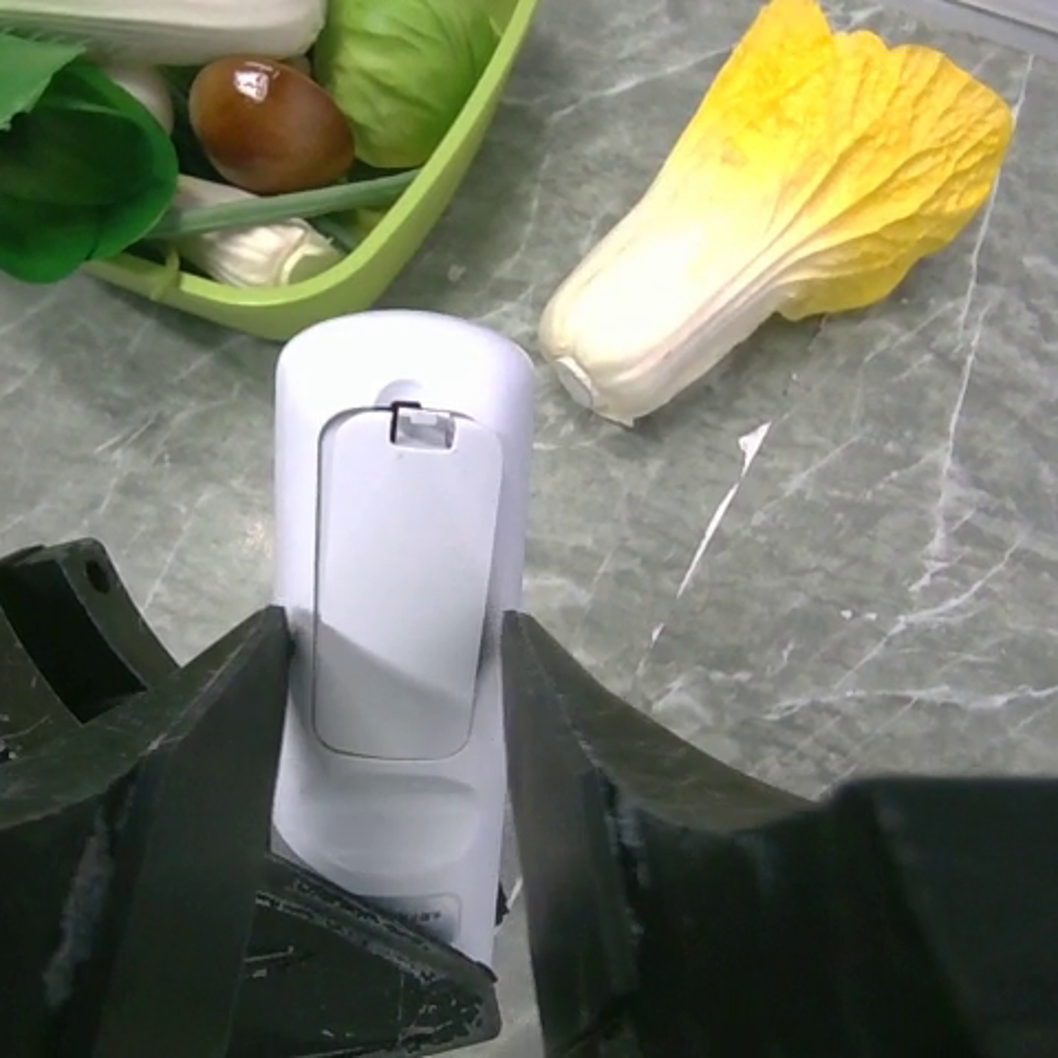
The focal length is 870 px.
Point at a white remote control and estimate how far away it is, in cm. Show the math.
Location: (402, 457)
Opposite edges: (372, 899), (411, 312)
Size in pixels = sqrt((411 - 372)^2 + (899 - 312)^2) = 588 px
Real size ≈ 10.4 cm
Distance from the camera = focal length * real size / size in pixels = 870 * 10.4 / 588 = 15.4 cm
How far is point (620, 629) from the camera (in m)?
0.397
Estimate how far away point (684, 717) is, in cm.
38.2
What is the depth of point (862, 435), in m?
0.415
